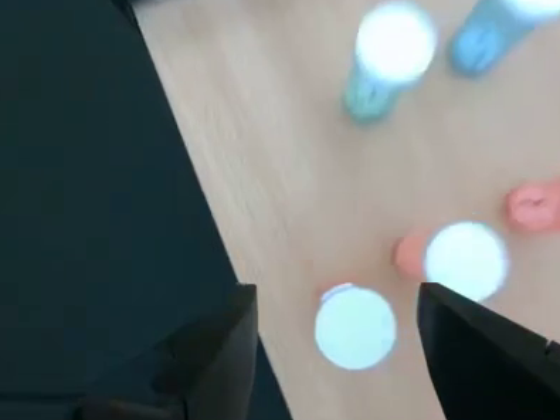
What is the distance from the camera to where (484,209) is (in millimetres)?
208

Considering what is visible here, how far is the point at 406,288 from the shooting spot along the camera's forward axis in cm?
20.8

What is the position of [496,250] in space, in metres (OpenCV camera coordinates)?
(0.070, 0.013, 0.146)

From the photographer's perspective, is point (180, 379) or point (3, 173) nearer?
point (180, 379)

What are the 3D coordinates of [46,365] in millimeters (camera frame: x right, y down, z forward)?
(-115, 77, 226)

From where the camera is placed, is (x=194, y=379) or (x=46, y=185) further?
(x=46, y=185)

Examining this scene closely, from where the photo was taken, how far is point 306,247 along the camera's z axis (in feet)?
0.692

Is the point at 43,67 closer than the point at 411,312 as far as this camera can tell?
No

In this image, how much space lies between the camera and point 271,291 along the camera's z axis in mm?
210

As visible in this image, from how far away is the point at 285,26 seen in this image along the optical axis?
0.217 metres

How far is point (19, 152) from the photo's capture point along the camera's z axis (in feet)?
0.774

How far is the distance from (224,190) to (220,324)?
0.449 feet

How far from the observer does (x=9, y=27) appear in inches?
9.48

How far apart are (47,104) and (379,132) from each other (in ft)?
0.547

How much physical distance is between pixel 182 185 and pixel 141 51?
7.2 centimetres

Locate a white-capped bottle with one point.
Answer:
[355, 325]

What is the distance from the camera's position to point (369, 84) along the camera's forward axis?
16.7 centimetres

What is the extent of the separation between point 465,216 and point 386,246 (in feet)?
0.128
